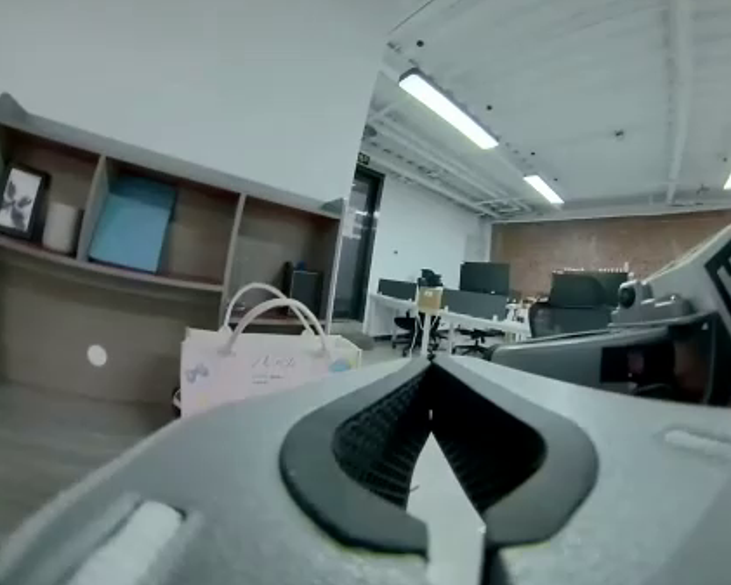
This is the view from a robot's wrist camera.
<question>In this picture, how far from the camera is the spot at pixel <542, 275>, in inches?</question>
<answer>170.1 in</answer>
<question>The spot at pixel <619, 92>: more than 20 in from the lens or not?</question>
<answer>yes</answer>
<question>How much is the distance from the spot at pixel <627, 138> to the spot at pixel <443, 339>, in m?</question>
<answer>3.918 m</answer>
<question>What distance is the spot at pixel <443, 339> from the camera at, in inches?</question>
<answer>167.6 in</answer>
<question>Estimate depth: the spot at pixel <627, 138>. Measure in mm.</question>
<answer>1581 mm</answer>
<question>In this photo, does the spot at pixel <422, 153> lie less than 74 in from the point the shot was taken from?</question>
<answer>no</answer>
